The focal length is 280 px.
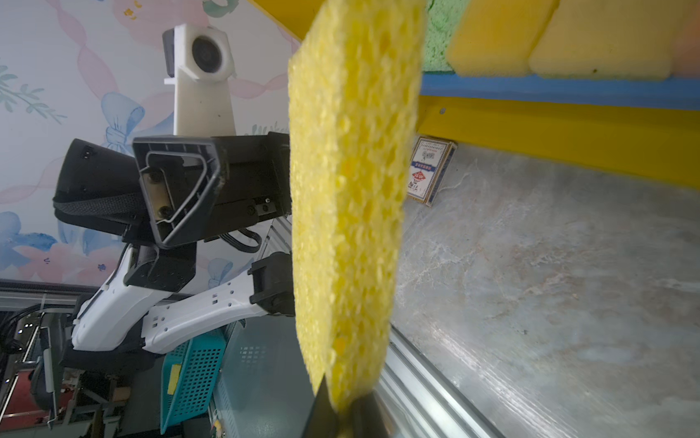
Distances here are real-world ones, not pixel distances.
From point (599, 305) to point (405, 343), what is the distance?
0.724 ft

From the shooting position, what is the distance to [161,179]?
17.3cm

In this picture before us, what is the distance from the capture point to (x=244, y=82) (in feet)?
1.979

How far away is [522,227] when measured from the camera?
31.9cm

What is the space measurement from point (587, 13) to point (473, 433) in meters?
0.363

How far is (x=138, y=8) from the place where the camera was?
1.540 ft

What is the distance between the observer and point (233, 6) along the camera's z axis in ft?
1.785

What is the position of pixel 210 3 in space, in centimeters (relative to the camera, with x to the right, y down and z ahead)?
(-26.0, -37.6, 52.3)

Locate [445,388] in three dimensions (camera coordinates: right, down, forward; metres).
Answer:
(0.117, 0.195, 0.337)

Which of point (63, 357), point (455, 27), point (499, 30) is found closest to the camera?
point (499, 30)

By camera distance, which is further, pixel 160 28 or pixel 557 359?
pixel 160 28

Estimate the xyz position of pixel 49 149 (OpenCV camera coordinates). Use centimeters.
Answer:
(-51.6, -11.2, 46.8)

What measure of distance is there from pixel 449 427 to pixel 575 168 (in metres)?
0.304

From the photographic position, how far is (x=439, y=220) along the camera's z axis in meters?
0.395

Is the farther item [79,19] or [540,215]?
[79,19]

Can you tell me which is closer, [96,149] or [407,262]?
[96,149]

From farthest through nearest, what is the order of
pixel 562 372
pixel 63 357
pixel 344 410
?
pixel 63 357 > pixel 562 372 > pixel 344 410

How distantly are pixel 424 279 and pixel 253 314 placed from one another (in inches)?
10.67

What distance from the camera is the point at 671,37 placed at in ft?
0.467

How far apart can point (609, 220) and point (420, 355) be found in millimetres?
250

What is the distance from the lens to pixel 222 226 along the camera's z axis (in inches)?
7.91

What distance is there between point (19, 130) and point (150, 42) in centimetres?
24.6

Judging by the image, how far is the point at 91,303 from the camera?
1.175 ft
